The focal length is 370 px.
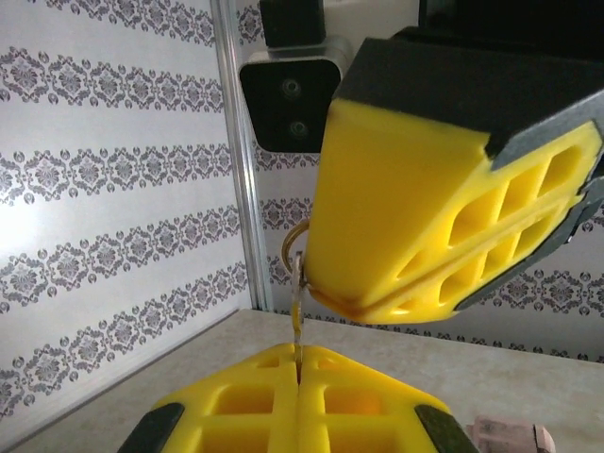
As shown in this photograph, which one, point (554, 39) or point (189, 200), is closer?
point (554, 39)

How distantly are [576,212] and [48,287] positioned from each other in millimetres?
608

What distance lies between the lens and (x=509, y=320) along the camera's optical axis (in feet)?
2.057

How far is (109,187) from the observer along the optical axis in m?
0.598

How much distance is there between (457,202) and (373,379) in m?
0.037

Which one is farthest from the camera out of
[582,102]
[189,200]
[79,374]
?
[189,200]

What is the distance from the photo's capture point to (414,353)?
23.13 inches

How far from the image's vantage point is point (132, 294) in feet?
2.068

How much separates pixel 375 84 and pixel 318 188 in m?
0.025

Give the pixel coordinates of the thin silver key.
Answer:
[297, 322]

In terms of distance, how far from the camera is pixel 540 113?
0.060 m

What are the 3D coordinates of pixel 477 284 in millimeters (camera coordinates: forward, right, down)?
(87, 42, 14)

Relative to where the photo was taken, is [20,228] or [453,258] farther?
[20,228]

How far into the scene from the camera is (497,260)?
0.088 metres

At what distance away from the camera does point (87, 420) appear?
1.665ft

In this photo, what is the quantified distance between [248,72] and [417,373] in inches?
20.23

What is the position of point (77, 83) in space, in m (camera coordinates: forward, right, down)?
(0.555, -0.334, -0.217)

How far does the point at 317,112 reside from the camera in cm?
14.7
